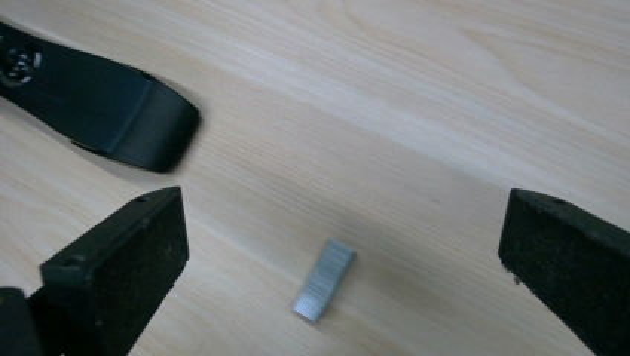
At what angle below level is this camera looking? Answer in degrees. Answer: approximately 74 degrees
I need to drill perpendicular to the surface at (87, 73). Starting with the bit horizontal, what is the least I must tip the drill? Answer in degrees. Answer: approximately 89 degrees
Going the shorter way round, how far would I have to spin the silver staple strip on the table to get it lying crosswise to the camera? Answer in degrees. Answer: approximately 61 degrees
